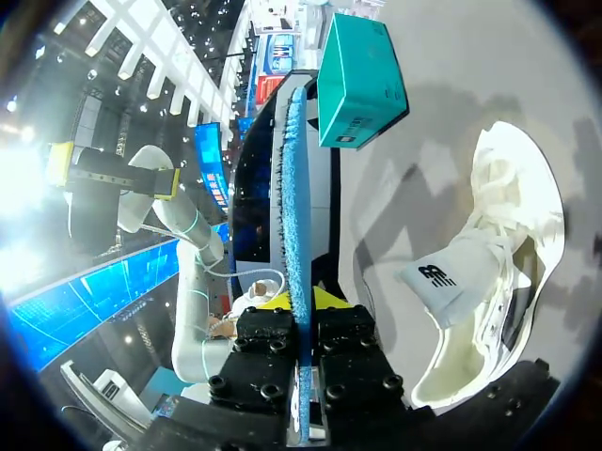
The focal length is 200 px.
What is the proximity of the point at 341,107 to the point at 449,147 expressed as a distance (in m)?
0.227

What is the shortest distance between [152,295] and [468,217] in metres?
6.390

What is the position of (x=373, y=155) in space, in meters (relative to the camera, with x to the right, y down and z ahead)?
(0.202, -0.179, 0.546)

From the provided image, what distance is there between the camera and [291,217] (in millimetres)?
67

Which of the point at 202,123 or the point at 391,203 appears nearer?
the point at 391,203

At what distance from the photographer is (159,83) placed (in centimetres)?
346.8

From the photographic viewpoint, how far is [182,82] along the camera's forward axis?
431.6cm

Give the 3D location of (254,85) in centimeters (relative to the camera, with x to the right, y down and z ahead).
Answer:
(-187.9, -484.1, 603.6)

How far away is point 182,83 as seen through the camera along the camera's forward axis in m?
4.321

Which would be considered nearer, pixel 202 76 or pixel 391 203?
pixel 391 203

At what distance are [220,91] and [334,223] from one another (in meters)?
6.764

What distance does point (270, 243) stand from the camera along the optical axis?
106.02 inches

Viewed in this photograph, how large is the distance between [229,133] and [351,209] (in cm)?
676.6

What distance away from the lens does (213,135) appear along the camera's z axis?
571.8 centimetres

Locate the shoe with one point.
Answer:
(488, 283)

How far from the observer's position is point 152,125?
12.444ft

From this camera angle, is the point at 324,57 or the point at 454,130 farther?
the point at 324,57

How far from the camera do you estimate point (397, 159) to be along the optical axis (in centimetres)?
41.0
